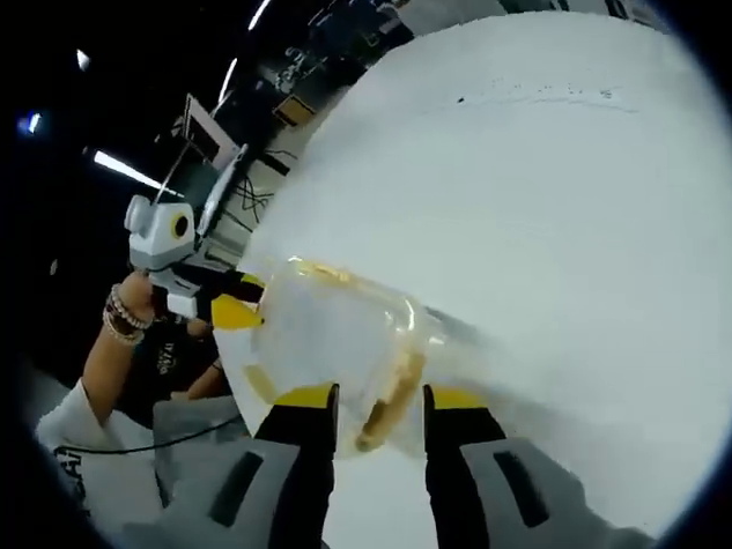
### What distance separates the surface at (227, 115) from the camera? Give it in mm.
3745 mm

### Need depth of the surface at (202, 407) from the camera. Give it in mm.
318 mm

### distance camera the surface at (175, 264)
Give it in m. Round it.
0.22 m

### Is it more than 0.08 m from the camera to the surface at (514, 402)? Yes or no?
Yes

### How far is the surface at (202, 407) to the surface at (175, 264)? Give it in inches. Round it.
11 in

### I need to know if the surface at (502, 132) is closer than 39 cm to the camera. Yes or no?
Yes

